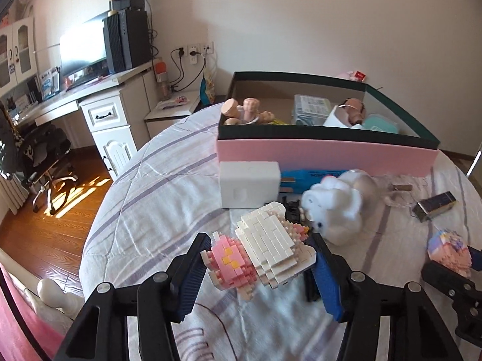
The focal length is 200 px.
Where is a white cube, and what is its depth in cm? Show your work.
Pixel: (248, 185)
Opposite edges: (219, 185), (280, 185)
Size in the image = 280 - 219 = 61 px
Physical size ≈ 4.8 cm
Depth = focal length * physical size / size in the image = 200 * 4.8 / 61 = 15.7 cm
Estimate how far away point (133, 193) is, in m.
0.182
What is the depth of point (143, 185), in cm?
19.1
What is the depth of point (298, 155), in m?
0.192
